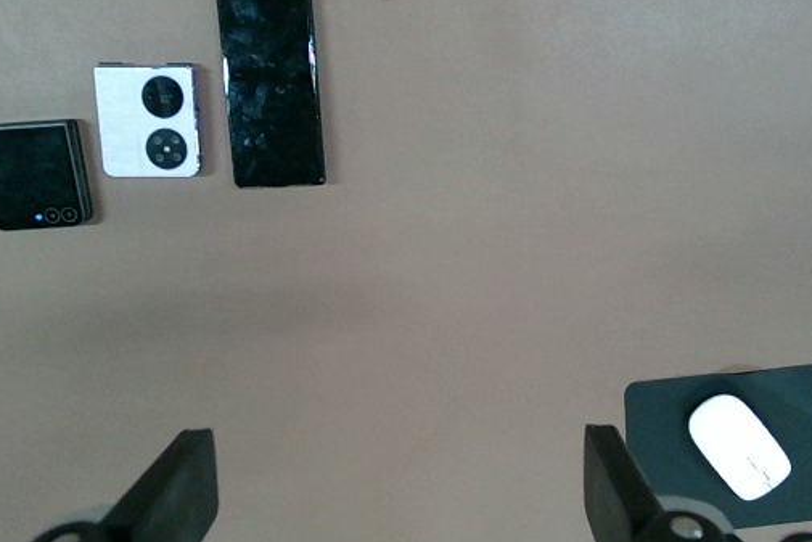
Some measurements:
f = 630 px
How far across, left or right, is the long black slab from the jaws?
left 0.125 meters

How deep is the long black slab relative to the fingertips, in the gripper's pointing direction?
0.331 meters

Given the gripper's current pointing direction, how far ahead of the fingertips is the lavender squarish phone?
0.323 meters

